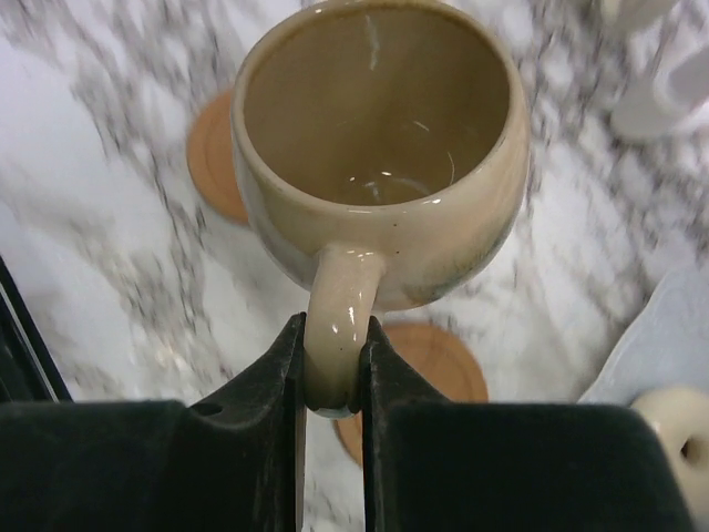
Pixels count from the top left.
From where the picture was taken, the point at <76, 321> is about 9 in away.
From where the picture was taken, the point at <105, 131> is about 10 in away.
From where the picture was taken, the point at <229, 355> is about 9 in away.
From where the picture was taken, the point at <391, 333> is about 10 in away.
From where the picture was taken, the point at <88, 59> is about 10 in away.
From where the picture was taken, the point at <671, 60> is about 12 in away.
